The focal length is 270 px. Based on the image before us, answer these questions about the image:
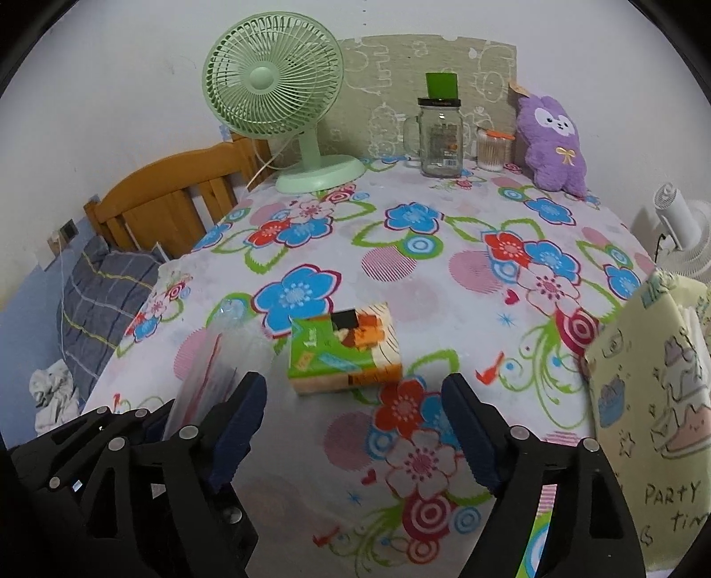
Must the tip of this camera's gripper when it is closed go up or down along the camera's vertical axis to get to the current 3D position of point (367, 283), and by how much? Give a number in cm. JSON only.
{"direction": "up", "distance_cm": 5.6}

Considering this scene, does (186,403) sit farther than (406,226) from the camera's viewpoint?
No

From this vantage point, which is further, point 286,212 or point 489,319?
point 286,212

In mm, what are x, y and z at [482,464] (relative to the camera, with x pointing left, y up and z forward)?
(-41, -51, 69)

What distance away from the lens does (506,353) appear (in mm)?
173

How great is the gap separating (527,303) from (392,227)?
17.5 centimetres

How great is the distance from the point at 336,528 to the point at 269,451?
64mm

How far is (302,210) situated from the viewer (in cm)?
37.9

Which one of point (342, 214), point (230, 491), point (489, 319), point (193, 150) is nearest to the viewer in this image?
point (230, 491)

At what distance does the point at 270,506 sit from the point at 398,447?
0.280 feet

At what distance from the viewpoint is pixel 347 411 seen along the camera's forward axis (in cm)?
16.4

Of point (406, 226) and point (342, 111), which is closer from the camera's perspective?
point (406, 226)

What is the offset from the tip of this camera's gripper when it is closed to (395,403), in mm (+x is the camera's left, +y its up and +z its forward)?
(-26, -25, 34)

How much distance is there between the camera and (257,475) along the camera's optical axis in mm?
138

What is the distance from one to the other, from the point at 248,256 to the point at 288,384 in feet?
0.620

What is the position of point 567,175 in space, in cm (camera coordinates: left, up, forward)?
(-37.2, 22.5, 32.7)

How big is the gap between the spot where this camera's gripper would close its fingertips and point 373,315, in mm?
65

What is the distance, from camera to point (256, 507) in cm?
12.3

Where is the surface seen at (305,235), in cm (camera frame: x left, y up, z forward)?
(5.7, 8.4, 32.2)

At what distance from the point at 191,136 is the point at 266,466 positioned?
0.759 metres

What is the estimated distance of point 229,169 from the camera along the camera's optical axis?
0.559 meters

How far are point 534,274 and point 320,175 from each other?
1.186 ft

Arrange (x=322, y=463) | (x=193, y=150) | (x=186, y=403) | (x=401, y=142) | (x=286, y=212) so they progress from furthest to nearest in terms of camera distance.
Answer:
(x=193, y=150) > (x=401, y=142) > (x=286, y=212) > (x=322, y=463) > (x=186, y=403)

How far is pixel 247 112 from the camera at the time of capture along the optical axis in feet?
0.987

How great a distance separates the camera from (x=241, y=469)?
141mm

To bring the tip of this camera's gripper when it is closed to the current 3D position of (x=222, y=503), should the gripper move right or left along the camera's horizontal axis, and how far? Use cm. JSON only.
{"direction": "left", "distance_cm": 4.1}

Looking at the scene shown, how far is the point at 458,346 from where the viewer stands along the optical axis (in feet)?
0.608
